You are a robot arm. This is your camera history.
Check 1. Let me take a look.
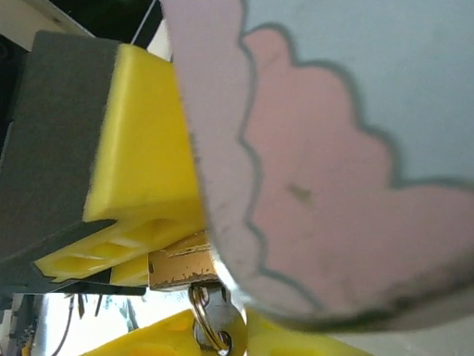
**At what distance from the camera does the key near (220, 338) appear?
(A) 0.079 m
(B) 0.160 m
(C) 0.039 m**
A

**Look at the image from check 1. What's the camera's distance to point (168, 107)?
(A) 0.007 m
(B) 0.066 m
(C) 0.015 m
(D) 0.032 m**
B

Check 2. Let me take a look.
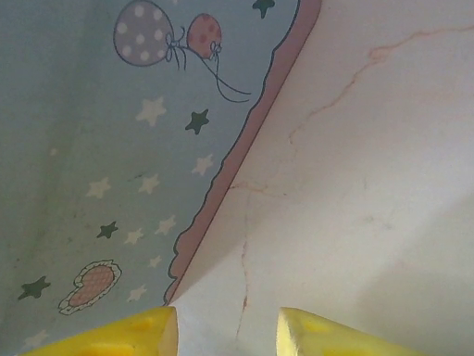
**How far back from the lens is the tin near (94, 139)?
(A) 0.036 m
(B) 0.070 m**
B

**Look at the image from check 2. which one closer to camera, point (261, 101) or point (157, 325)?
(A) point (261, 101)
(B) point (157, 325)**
B

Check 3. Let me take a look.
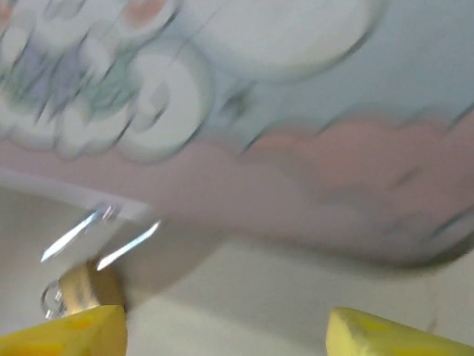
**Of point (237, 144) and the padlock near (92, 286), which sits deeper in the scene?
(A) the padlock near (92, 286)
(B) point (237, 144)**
A

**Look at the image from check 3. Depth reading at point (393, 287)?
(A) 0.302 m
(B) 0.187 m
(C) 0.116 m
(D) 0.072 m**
C

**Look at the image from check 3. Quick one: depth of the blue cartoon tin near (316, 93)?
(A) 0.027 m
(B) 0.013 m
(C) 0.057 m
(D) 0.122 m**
C

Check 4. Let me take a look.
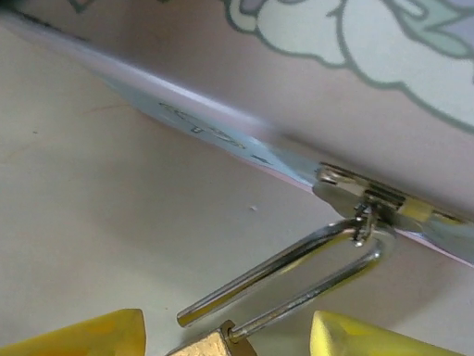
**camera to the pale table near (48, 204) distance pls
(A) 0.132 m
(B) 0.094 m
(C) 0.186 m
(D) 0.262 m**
A

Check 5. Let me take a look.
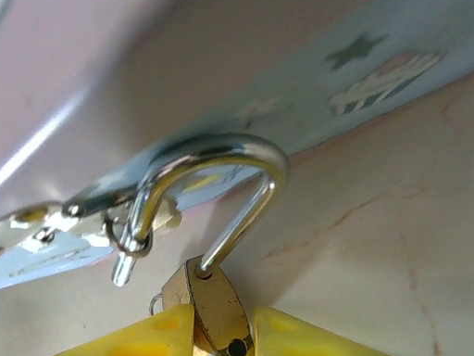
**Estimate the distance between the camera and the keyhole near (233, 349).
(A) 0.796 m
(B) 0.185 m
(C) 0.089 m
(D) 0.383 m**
C

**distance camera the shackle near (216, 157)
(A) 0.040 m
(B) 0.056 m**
B

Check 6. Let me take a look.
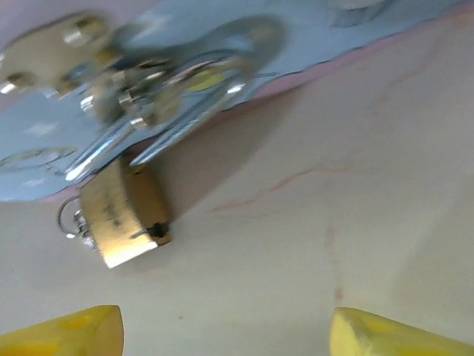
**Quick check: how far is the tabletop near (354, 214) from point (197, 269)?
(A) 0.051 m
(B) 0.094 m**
A

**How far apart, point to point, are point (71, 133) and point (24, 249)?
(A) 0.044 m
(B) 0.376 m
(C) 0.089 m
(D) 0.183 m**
C

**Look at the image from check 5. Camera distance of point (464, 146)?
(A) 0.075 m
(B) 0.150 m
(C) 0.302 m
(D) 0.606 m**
A

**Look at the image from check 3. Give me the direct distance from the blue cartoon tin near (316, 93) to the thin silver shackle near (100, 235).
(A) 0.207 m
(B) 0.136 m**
B

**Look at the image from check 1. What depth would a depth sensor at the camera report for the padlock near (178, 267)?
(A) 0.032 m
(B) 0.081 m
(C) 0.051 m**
B

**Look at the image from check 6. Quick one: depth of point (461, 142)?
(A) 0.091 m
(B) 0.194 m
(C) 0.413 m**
A

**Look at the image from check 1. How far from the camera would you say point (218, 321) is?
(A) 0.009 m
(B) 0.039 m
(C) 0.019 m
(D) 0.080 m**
D

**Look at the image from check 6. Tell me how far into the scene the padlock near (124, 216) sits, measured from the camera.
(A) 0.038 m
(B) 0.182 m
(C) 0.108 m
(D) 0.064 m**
C

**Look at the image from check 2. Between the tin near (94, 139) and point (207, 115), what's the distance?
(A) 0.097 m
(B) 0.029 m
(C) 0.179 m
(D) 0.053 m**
B

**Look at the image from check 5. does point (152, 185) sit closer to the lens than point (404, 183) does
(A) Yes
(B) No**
A

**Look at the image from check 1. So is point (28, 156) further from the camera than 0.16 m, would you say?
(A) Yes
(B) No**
B

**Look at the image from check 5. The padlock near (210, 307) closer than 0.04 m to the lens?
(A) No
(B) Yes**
A

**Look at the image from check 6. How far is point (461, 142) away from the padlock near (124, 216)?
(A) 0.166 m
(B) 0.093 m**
B

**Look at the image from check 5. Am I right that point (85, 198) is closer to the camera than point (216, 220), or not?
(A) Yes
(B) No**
A

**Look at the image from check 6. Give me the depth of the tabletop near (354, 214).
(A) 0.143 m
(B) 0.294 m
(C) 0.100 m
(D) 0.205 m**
C

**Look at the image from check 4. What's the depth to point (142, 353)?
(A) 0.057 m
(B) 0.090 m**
B

